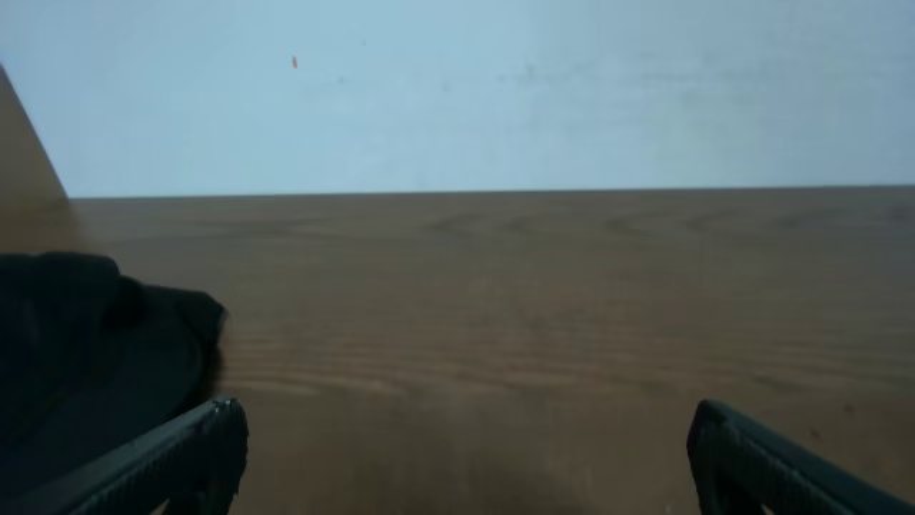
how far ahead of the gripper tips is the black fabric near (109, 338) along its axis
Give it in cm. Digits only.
18.3
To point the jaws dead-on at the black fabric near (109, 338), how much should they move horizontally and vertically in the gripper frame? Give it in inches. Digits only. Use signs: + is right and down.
[-9.4, 4.5]
